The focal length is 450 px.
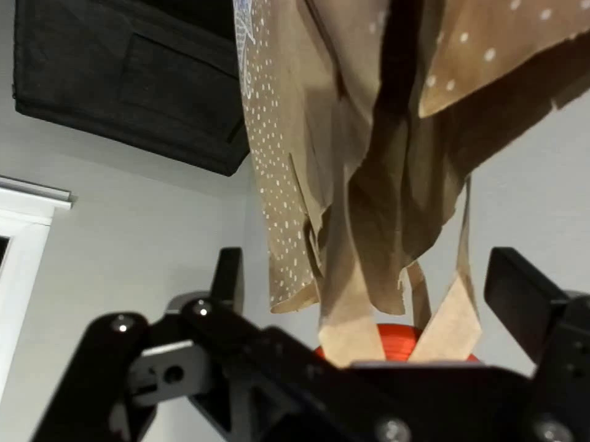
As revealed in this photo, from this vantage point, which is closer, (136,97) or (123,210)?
(136,97)

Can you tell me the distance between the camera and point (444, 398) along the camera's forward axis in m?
0.088

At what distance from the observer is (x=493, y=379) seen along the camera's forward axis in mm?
93

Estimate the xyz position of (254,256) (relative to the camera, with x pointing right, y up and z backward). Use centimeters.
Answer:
(-13.5, -11.9, -150.6)

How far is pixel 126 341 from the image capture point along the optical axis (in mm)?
100

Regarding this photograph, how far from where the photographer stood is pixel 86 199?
1405 millimetres

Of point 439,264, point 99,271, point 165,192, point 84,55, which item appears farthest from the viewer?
point 165,192

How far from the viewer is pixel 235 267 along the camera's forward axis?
0.139 metres

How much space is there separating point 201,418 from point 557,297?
137.1cm

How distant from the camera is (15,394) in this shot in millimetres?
1170

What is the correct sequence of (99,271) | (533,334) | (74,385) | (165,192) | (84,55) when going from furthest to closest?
1. (165,192)
2. (99,271)
3. (84,55)
4. (533,334)
5. (74,385)

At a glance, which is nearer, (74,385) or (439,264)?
(74,385)

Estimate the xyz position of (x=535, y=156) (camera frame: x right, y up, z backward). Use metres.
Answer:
(0.327, 0.088, -0.624)

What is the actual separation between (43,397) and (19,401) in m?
0.057

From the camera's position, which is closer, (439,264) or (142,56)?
(439,264)

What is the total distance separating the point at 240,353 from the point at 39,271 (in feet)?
4.644

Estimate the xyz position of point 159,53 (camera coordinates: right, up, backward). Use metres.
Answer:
(-0.320, 0.396, -1.059)

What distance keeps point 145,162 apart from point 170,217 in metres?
0.205

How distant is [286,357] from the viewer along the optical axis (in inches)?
3.51

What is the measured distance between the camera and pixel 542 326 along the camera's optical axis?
0.129 metres

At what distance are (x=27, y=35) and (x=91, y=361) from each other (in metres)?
1.152

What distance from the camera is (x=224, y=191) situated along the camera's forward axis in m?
1.647

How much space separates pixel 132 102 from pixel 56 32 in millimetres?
255
